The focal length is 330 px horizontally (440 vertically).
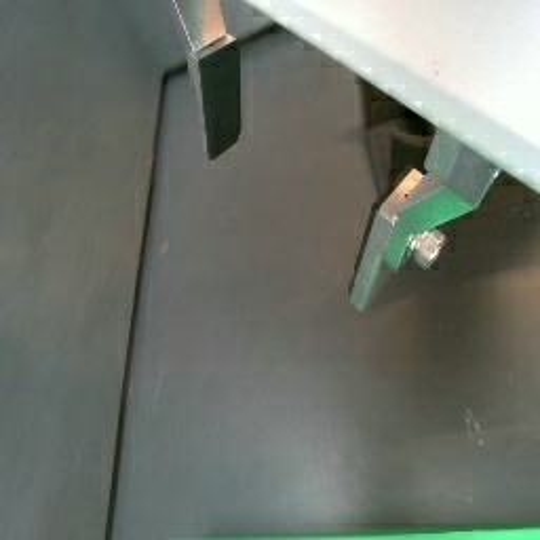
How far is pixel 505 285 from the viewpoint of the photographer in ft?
0.664

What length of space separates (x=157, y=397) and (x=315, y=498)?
126 millimetres

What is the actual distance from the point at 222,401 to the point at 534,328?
195 mm

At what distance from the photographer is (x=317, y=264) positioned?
0.808 ft

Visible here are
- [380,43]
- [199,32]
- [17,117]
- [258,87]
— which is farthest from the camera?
[258,87]

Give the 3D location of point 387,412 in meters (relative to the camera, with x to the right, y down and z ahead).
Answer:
(0.074, 0.063, 0.197)

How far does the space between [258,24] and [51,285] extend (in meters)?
0.283

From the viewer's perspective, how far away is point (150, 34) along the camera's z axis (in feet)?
1.242

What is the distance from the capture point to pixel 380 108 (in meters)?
0.263

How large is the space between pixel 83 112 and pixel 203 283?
175 mm

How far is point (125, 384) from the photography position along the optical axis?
25.5cm

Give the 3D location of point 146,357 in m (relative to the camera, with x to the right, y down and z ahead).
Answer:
(-0.093, 0.051, 0.262)

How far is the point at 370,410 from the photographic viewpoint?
200mm

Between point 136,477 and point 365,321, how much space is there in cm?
17.8

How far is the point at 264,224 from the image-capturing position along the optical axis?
27.4cm

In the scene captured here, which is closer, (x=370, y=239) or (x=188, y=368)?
(x=370, y=239)

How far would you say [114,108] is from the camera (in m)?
0.330

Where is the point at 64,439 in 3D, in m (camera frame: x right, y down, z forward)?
(-0.133, 0.084, 0.218)

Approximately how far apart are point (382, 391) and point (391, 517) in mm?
52

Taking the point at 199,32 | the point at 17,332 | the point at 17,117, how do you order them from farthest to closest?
the point at 17,117 > the point at 17,332 > the point at 199,32

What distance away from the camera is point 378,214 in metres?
0.107

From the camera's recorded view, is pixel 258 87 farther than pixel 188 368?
Yes

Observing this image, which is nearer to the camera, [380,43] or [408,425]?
[380,43]
